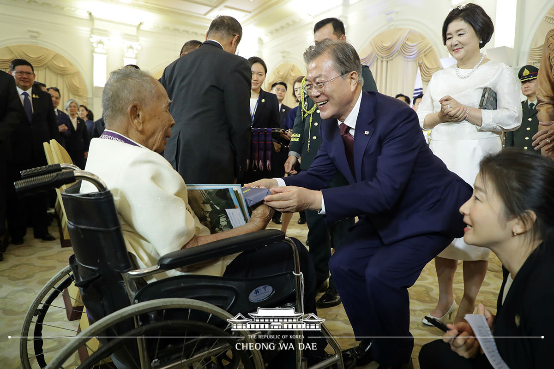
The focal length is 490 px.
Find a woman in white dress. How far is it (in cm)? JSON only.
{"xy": [466, 133], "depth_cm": 244.1}
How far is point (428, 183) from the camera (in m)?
2.007
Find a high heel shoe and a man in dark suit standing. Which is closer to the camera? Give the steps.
High heel shoe: at (442, 318), depth ≈ 246.5 cm
Man in dark suit standing: at (307, 152), depth ≈ 303.5 cm
Compare the depths: 246.5 < 303.5
Answer: high heel shoe
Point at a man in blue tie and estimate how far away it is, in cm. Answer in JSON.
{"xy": [28, 152], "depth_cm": 398.9}
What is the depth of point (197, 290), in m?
1.602
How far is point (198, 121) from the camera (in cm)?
273.8
